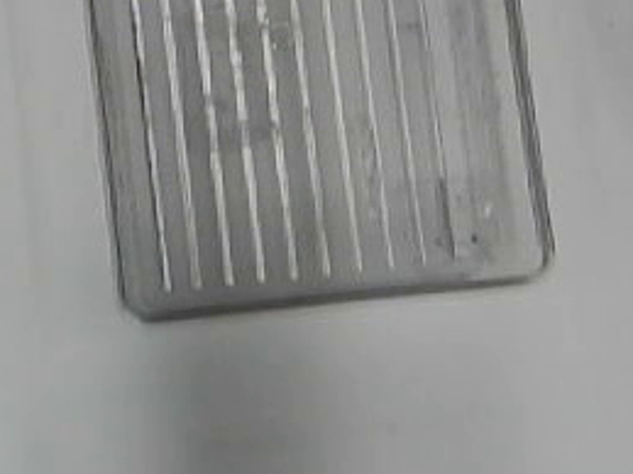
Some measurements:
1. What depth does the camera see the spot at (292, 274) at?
~0.412 m
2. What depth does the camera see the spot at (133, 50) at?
~0.417 m
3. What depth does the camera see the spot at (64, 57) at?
~0.412 m
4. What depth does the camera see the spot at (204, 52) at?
~0.421 m
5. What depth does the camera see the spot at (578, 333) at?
~0.427 m
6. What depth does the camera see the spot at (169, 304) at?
~0.404 m
